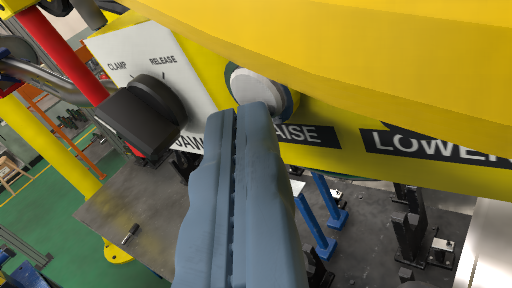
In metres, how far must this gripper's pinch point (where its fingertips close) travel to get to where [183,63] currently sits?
0.04

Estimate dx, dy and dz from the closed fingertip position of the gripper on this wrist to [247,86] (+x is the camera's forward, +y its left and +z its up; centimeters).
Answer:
(-1.0, -0.2, 1.5)

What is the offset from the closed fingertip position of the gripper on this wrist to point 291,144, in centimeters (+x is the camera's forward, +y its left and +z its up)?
(1.4, -2.1, -0.7)

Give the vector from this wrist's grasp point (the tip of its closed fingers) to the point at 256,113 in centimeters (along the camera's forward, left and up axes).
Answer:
(-1.5, -0.5, 0.5)

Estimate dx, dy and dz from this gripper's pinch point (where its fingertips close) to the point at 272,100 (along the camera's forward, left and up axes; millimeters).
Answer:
(-13, -11, 10)

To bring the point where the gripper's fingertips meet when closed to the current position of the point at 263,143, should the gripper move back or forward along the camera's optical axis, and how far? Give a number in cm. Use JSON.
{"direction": "back", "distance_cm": 3.0}

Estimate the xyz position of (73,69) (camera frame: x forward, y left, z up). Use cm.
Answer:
(43.4, 23.5, 9.6)

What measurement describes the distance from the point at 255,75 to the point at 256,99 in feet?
0.04

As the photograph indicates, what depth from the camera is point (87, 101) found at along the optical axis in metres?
0.63

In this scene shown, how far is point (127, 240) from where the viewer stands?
155.6cm

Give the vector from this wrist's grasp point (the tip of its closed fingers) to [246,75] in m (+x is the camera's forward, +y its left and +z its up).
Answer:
(-0.015, -0.002, 0.018)

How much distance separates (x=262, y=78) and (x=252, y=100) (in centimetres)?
1.3

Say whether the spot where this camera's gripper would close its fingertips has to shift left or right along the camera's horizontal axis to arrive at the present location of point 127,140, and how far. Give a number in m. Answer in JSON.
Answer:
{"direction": "left", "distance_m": 0.062}

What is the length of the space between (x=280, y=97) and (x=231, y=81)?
0.02 metres

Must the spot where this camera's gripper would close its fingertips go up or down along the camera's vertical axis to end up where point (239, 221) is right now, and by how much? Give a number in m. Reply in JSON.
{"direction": "down", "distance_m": 0.026}

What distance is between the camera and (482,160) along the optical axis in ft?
0.33

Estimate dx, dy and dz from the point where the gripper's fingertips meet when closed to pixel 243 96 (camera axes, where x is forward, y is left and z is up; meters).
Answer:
(-0.005, 0.000, 0.012)

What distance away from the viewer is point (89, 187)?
2.47 meters

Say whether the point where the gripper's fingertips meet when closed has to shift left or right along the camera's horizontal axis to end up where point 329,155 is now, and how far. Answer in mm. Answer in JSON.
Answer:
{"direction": "right", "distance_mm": 36}

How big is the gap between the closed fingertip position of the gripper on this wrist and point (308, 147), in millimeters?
30
